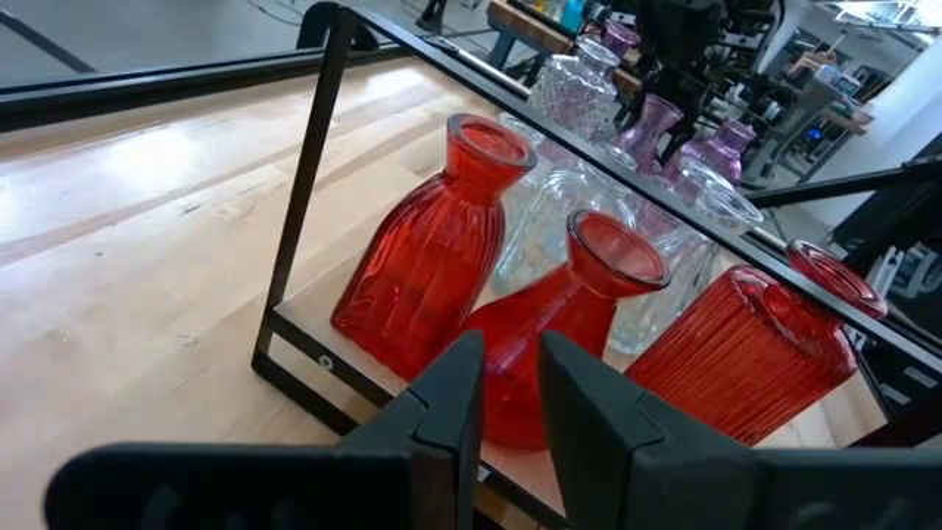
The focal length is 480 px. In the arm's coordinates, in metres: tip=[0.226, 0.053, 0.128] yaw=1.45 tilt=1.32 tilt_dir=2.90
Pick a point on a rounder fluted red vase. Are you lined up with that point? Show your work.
Rounder fluted red vase: at (613, 270)
Spot straight below the gripper: below the image
Error right in the image ≈ 0.042 m
Error up in the image ≈ 0.056 m
Image right, in the arm's axes = (cos(yaw), sin(yaw)) = (cos(1.45), sin(1.45)) = (0.121, 0.993)
Image up, in the arm's axes = (-sin(yaw), cos(yaw)) = (-0.993, 0.121)
Move = error right · image right + error up · image up = 0.042 · (0.121, 0.993) + 0.056 · (-0.993, 0.121) = (-0.051, 0.048) m
New position = tip + move = (0.226, 0.053) + (-0.051, 0.048) = (0.175, 0.101) m
Length of the move = √((-0.051)² + 0.048²) = 0.070 m
Lined up (within 0.02 m)? 0.070 ≥ 0.02, so no
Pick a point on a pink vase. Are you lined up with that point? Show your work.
Pink vase: at (717, 149)
Spot straight below the gripper: below the image
Error right in the image ≈ 0.209 m
Error up in the image ≈ 0.307 m
Image right, in the arm's axes = (cos(yaw), sin(yaw)) = (cos(1.45), sin(1.45)) = (0.121, 0.993)
Image up, in the arm's axes = (-sin(yaw), cos(yaw)) = (-0.993, 0.121)
Move = error right · image right + error up · image up = 0.209 · (0.121, 0.993) + 0.307 · (-0.993, 0.121) = (-0.280, 0.245) m
New position = tip + move = (0.226, 0.053) + (-0.280, 0.245) = (-0.054, 0.298) m
Length of the move = √((-0.280)² + 0.245²) = 0.372 m
Lined up (within 0.02 m)? 0.372 ≥ 0.02, so no
